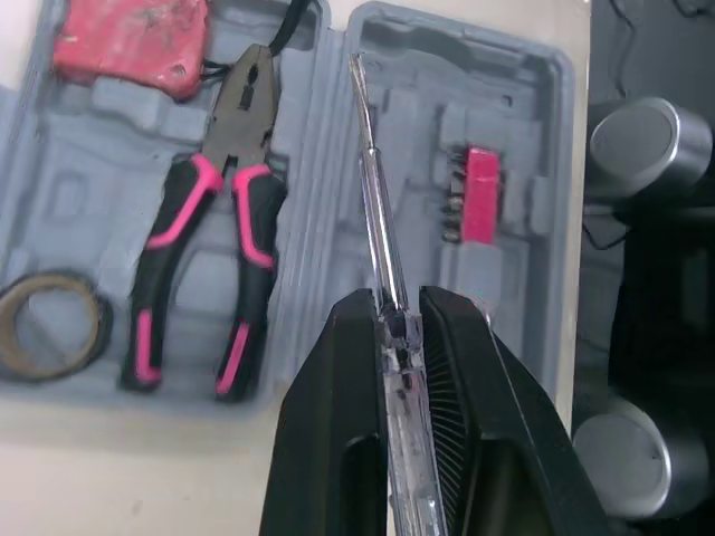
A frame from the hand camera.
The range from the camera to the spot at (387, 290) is 9.6 centimetres.
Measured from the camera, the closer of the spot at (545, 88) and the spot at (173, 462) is the spot at (173, 462).
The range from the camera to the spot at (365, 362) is 6.8 centimetres.
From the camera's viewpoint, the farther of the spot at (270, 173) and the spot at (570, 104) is the spot at (570, 104).
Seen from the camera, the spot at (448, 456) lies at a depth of 6.8 centimetres.
